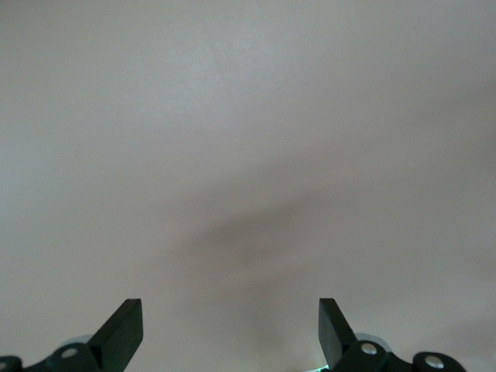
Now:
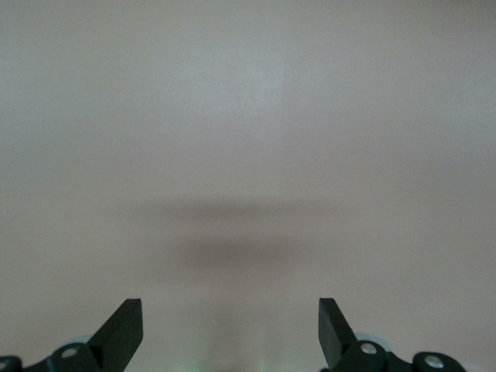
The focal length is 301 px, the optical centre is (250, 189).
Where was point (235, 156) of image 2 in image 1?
[196, 160]
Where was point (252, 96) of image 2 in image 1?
[186, 88]
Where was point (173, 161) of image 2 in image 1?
[136, 192]
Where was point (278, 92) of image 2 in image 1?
[213, 71]
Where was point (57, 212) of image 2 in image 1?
[46, 288]
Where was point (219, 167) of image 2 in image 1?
[185, 179]
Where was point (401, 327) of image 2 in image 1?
[451, 268]
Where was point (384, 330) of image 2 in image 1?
[433, 279]
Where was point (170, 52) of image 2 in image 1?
[78, 77]
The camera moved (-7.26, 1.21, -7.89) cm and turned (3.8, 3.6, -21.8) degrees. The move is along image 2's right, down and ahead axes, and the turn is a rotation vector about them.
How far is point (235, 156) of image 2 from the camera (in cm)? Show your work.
In image 1: (196, 160)
Lens distortion: small
With the camera's turn undone = (196, 160) rotated by (-3.8, -3.6, 21.8) degrees = (188, 158)
Shift in x = 188 - 235 = -47 px
Pixels from centre = 188 - 250 = -62 px
Depth = (focal length · move right - pixels from centre · move ahead) / shift = (301 · (-7.26) - (-62) · (-7.89)) / (-47) = (-2185.26 - 489.18) / (-47) = -2674.44 / (-47) = 56.9 cm
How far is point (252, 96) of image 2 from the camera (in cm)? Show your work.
In image 1: (186, 88)
Lens distortion: small
With the camera's turn undone = (186, 88) rotated by (-3.8, -3.6, 21.8) degrees = (206, 89)
Shift in x = 206 - 252 = -46 px
Pixels from centre = 206 - 250 = -44 px
Depth = (focal length · move right - pixels from centre · move ahead) / shift = (301 · (-7.26) - (-44) · (-7.89)) / (-46) = (-2185.26 - 347.16) / (-46) = -2532.42 / (-46) = 55.1 cm
